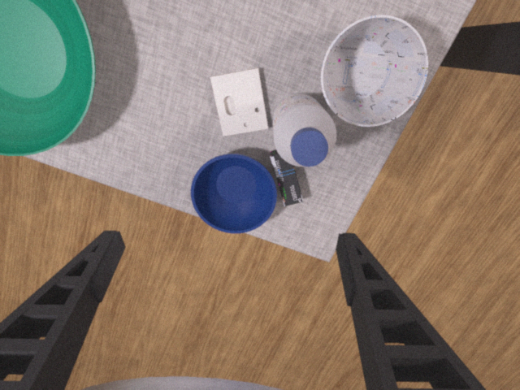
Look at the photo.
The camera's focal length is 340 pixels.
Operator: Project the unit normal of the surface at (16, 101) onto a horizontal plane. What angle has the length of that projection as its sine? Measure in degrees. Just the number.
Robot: 31
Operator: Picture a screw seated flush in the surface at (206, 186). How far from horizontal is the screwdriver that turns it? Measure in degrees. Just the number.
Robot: 41
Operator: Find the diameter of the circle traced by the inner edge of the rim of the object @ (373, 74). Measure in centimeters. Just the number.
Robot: 9
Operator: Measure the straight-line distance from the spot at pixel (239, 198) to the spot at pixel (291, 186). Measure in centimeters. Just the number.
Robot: 7
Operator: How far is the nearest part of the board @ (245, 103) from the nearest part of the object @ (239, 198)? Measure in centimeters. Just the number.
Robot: 2
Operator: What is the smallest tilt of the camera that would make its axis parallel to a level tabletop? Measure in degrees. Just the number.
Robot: 66
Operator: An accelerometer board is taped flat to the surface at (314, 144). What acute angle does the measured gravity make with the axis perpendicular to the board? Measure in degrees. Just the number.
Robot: 0
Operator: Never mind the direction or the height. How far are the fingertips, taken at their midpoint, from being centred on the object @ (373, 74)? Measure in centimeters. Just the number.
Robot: 12
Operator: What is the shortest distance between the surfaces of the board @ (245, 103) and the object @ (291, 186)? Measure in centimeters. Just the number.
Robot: 3
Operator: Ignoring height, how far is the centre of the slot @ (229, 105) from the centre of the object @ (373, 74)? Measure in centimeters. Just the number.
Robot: 14
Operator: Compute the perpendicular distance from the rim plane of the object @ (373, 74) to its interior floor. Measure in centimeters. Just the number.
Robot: 7
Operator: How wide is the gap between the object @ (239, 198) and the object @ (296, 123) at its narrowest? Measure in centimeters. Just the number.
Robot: 3
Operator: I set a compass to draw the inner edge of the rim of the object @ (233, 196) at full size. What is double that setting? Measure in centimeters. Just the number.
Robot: 9
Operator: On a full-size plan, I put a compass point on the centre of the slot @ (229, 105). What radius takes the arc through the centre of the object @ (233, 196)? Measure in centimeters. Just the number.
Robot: 10
